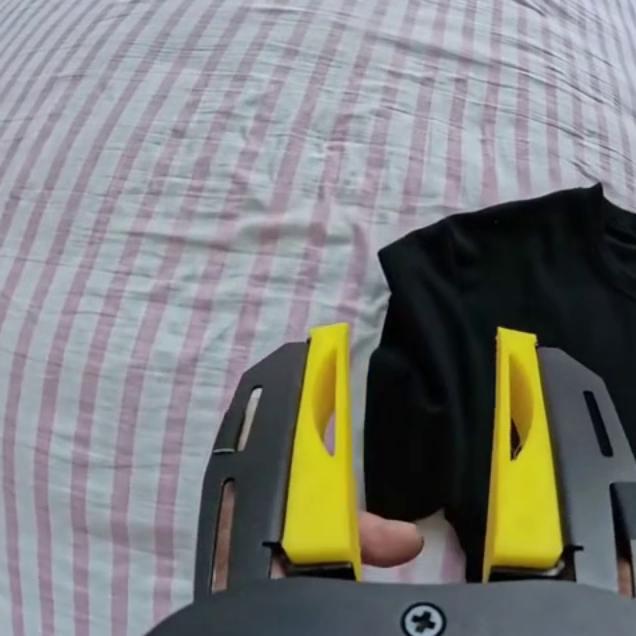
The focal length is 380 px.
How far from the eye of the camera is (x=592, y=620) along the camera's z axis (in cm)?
3.5

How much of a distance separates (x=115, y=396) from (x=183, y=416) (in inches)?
2.60

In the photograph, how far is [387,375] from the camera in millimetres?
295

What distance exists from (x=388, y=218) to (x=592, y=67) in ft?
1.584

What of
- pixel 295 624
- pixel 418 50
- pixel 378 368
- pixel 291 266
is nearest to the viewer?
pixel 295 624

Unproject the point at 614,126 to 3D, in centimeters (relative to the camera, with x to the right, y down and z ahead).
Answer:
(41.4, -29.6, 39.6)

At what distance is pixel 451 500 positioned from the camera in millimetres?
281

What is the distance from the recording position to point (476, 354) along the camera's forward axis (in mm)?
307

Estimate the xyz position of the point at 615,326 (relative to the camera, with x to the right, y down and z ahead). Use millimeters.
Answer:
(322, 6, 326)

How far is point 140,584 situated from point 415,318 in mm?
350

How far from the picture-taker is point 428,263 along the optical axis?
0.324 metres

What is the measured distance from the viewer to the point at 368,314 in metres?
0.340

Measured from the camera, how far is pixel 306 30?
40.5cm

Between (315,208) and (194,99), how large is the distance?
7.81 inches

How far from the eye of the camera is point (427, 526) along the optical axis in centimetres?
28.7

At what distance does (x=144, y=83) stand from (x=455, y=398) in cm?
48.0

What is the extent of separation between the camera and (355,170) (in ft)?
1.216

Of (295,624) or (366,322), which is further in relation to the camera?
(366,322)

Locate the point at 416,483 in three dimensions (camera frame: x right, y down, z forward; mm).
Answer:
(77, 136, 284)

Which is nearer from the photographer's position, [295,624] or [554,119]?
[295,624]

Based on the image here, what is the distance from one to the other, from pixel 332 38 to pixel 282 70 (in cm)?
8.6

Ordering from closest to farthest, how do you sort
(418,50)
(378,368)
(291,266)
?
(378,368), (291,266), (418,50)

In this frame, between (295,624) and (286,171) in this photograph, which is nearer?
(295,624)
